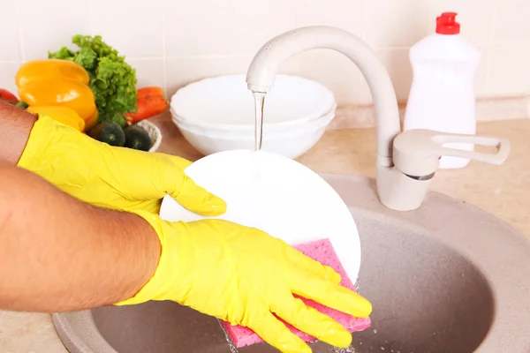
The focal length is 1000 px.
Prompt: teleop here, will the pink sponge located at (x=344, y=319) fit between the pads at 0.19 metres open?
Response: yes

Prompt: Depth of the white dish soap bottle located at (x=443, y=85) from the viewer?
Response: 128.1 centimetres or so.

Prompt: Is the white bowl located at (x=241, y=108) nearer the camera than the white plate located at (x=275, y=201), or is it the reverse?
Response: Should be the white plate.

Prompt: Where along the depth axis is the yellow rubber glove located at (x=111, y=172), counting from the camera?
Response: I'd estimate 109.2 centimetres.

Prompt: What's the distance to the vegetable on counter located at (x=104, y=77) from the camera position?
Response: Maybe 128.5 centimetres.

